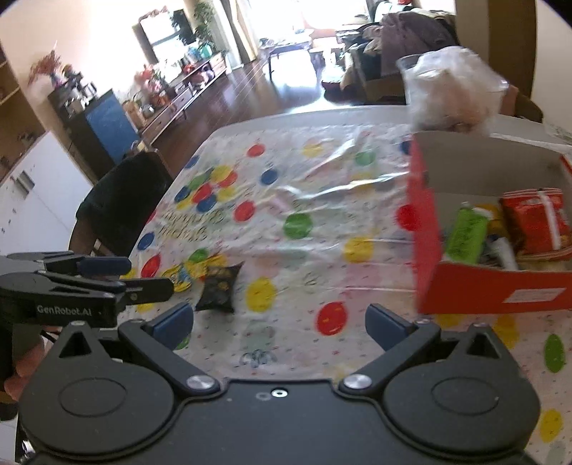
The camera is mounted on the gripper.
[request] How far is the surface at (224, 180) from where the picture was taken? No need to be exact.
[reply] 52 cm.
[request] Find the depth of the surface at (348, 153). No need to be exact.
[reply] 48 cm.
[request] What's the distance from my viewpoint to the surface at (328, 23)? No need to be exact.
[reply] 324 cm.
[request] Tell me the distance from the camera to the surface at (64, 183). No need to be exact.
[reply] 145 cm.
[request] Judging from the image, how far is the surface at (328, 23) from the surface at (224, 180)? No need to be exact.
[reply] 453 cm.
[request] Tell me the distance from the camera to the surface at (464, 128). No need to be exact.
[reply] 38 cm.
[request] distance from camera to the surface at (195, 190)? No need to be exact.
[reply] 53 cm.
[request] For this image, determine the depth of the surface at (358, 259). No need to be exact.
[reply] 34 cm.
